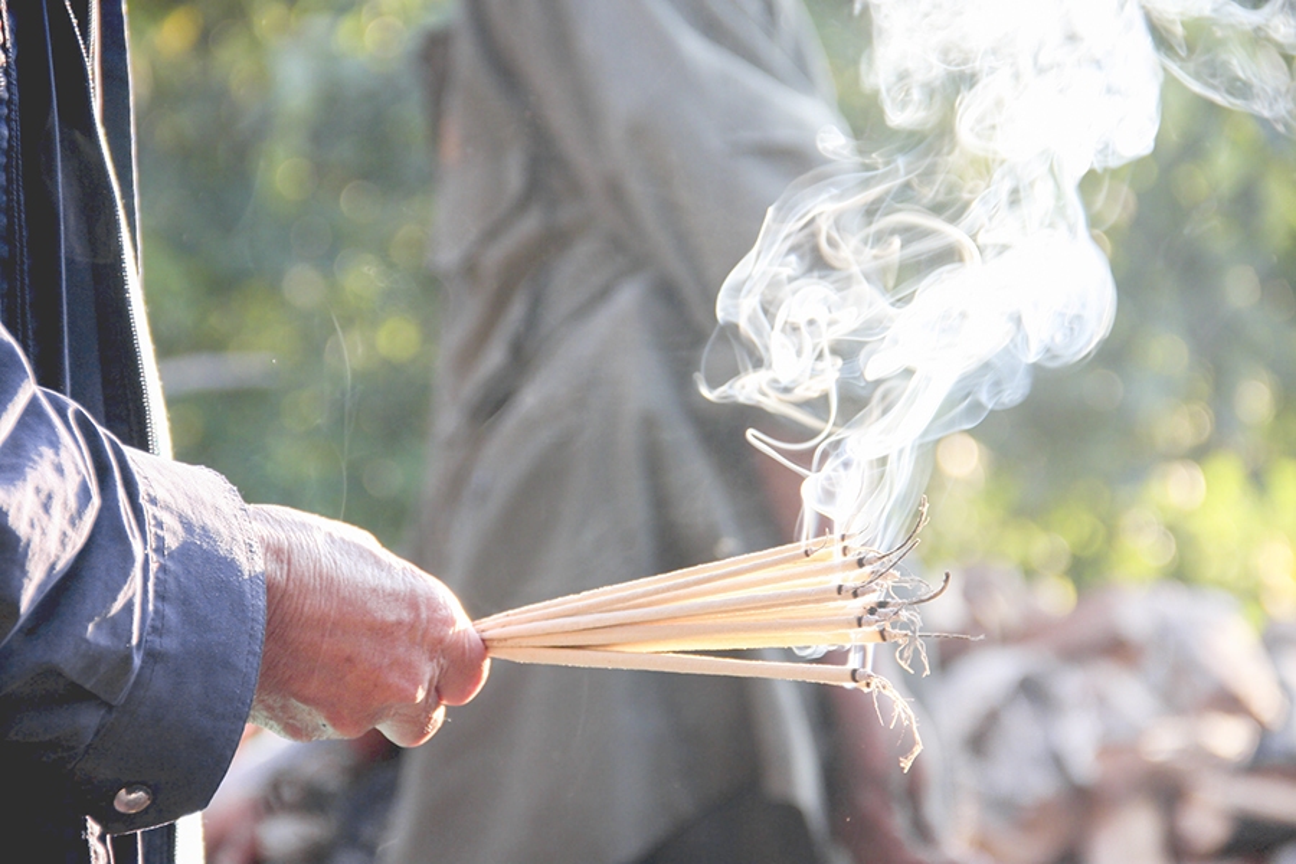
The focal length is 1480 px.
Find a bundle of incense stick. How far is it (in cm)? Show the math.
Position in the image: (733, 619)
Opposite edges: (483, 637), (945, 585)
Size in pixels = √((945 - 483)² + (637 - 585)²) = 465 px
Actual size ≈ 17.5 cm
Distance from the camera = focal length × actual size / size in pixels = 1480 × 17.5 / 465 = 55.7 cm
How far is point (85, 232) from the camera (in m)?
0.546
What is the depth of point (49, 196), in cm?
52.4
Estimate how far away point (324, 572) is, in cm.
51.2
